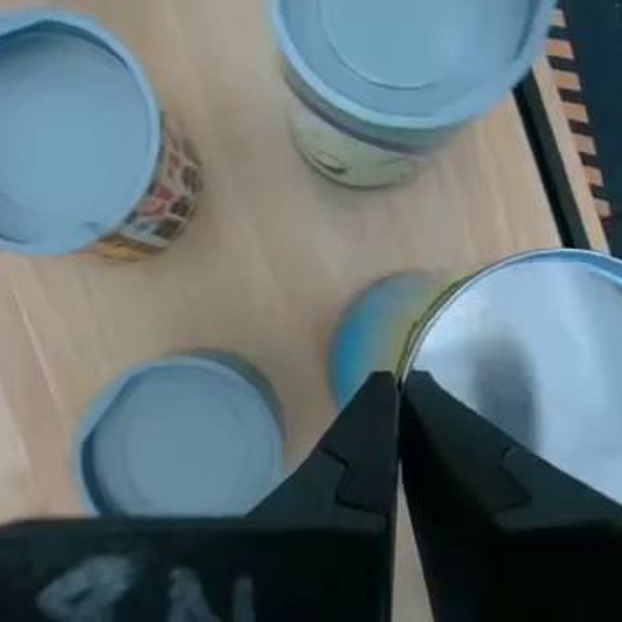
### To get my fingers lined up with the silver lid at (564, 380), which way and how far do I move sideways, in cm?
Right: 3.7 cm

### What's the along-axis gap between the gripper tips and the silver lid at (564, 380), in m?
0.007 m

